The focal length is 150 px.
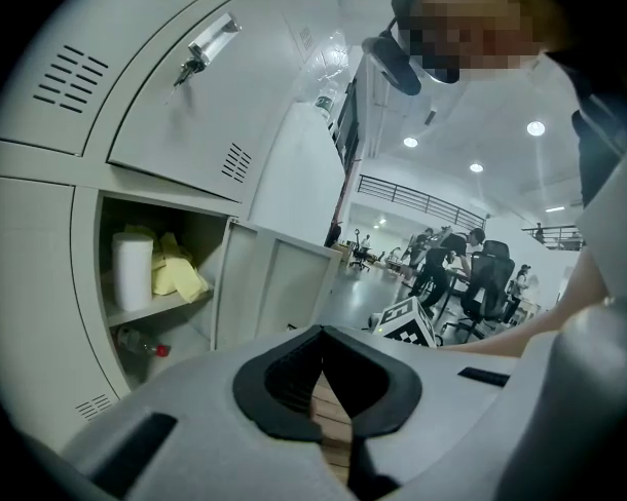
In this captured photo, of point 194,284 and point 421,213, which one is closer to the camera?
point 194,284

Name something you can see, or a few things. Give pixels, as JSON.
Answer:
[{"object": "lockers", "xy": [283, 282]}]

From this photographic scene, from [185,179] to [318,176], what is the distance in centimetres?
41.8

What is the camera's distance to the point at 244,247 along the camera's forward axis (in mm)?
328

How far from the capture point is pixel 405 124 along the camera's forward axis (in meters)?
3.623

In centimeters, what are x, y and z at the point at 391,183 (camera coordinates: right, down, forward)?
(291.0, -256.0, 519.6)

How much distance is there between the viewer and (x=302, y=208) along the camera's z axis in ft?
1.653

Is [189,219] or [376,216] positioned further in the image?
[376,216]

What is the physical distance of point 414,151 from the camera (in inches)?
179.78

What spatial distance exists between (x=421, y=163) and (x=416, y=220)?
223.3 centimetres

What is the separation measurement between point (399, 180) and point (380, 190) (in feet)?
2.699

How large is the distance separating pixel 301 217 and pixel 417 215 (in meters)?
6.080

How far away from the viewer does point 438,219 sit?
188.47 inches

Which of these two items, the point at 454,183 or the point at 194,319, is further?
the point at 454,183

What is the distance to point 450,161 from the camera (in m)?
3.987

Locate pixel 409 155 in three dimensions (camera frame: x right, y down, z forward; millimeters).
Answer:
(3611, -3636, 4748)

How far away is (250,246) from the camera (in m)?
0.321

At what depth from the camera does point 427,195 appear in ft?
15.756
